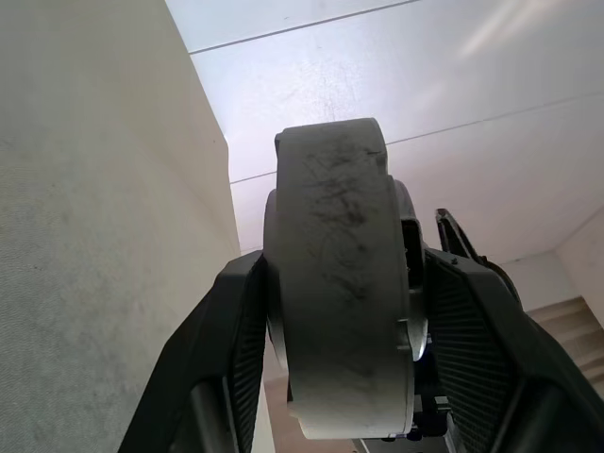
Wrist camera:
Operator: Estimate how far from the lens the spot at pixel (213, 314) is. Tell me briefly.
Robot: 0.073 meters or so.
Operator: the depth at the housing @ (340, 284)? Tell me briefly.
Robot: Close to 0.085 meters.
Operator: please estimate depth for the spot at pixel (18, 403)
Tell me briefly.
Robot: The depth is 0.136 meters.
